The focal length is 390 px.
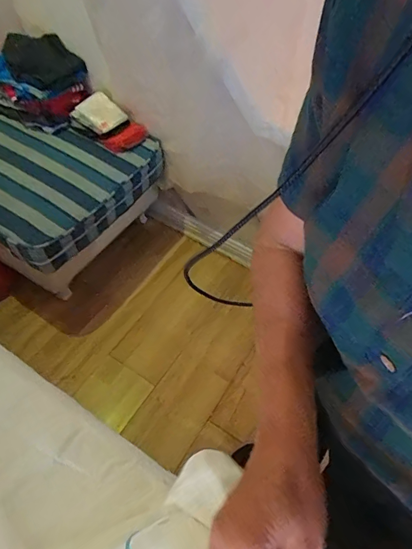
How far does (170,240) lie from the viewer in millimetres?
1846

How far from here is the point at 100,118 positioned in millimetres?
1381

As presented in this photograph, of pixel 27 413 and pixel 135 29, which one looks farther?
pixel 135 29

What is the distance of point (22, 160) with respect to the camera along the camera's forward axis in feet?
4.533

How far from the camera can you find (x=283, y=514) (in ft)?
0.820

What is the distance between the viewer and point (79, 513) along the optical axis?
2.126ft

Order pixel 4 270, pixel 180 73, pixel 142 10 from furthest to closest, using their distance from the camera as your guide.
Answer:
1. pixel 4 270
2. pixel 142 10
3. pixel 180 73

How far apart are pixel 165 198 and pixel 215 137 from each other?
35.9cm

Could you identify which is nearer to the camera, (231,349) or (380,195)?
(380,195)

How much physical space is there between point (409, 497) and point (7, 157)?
1.468 meters

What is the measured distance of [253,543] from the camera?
24.1cm

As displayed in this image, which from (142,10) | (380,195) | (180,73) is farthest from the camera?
(142,10)

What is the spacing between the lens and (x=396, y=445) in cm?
35.2

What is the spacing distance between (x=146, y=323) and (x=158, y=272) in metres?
0.243

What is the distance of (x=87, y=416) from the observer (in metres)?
0.752

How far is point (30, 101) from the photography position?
136.4cm

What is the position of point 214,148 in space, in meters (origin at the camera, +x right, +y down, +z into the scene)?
(0.027, -0.424, 1.319)

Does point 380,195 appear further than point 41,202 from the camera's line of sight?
No

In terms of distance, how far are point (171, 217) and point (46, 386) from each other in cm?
114.7

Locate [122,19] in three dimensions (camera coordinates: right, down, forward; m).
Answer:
(-0.258, -0.785, 1.202)

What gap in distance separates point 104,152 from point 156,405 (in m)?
0.887

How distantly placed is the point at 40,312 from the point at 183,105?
2.977 feet

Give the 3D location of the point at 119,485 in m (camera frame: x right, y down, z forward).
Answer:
(-0.150, 0.367, 0.680)
